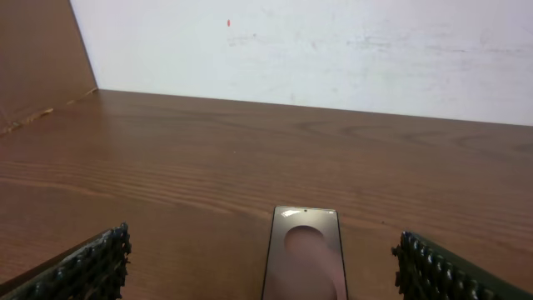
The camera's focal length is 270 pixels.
The TCP, moving up or down in the tool frame to center on the phone, needs to go 15.6 centimetres down.
Measured against the claw, the phone lies right.
The phone sits 27.0 centimetres from the camera.
